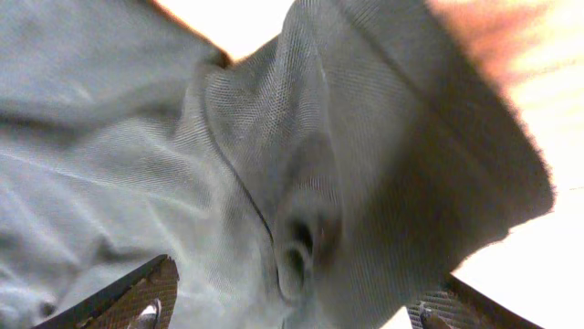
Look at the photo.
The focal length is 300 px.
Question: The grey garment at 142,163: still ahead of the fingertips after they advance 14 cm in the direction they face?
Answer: Nope.

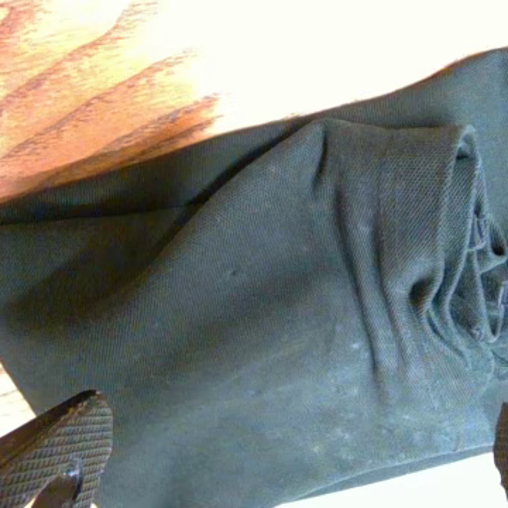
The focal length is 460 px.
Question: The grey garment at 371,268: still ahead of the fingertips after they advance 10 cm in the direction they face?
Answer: Nope.

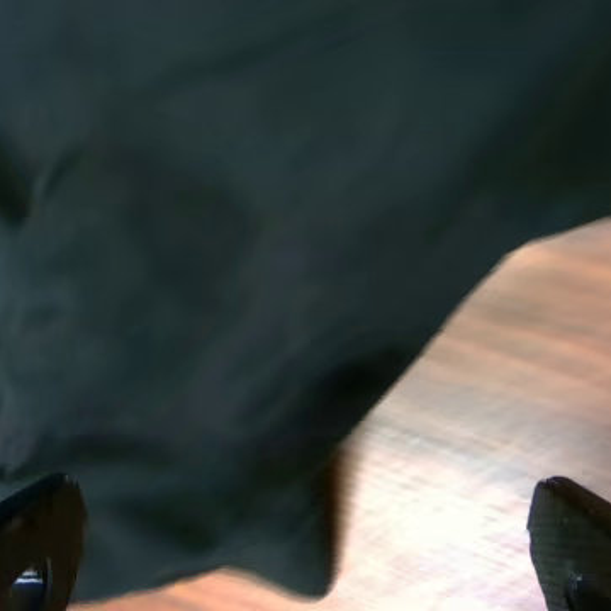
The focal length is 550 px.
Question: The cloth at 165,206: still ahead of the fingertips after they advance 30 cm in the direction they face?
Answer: Nope.

